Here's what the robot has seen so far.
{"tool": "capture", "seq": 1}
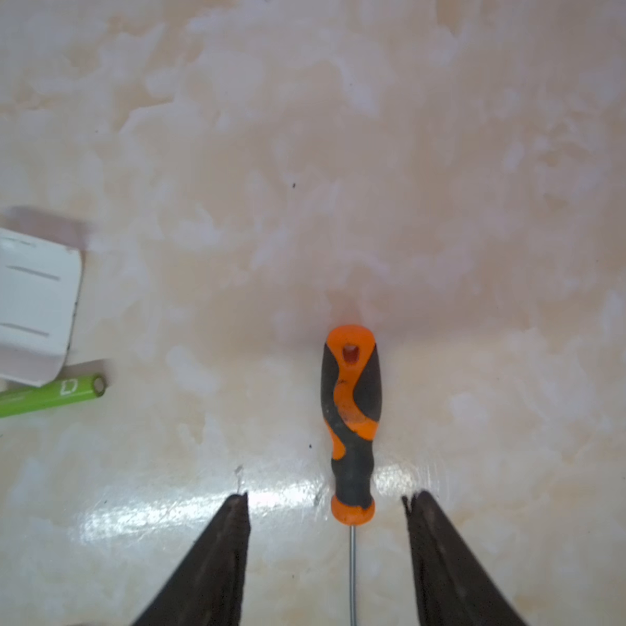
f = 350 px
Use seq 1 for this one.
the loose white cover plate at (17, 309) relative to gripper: Left 126 millimetres; up 24 millimetres; forward 70 millimetres.
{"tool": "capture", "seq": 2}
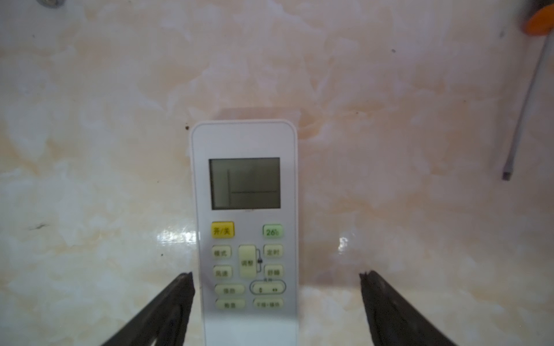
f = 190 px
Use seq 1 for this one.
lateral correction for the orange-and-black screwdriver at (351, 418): Right 12 millimetres.
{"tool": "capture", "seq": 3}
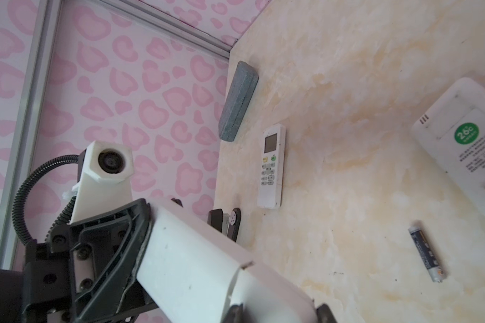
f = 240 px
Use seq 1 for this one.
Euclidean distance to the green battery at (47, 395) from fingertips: 126 millimetres.
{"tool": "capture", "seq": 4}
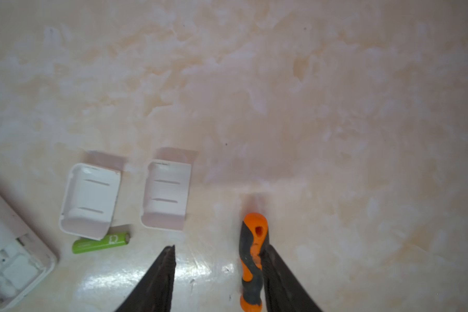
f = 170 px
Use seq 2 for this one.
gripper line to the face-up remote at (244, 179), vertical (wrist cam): Up 40 millimetres.
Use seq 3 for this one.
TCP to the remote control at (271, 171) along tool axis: 295 millimetres.
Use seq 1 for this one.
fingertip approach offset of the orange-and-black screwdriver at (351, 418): 44 millimetres.
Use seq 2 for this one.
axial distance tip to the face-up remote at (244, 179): 26 millimetres.
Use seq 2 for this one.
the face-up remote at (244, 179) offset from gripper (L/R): Left 15 millimetres.
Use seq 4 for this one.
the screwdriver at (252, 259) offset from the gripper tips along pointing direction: 29 millimetres.
